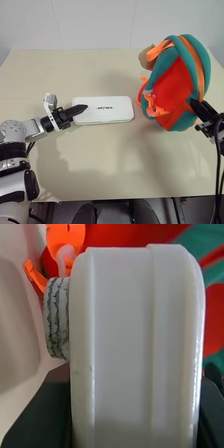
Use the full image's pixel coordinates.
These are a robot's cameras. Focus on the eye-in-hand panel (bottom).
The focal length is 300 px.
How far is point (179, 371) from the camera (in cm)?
6.2
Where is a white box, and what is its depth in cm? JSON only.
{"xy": [136, 362], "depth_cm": 6.3}
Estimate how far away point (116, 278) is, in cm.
6.4
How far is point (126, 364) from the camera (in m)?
0.063
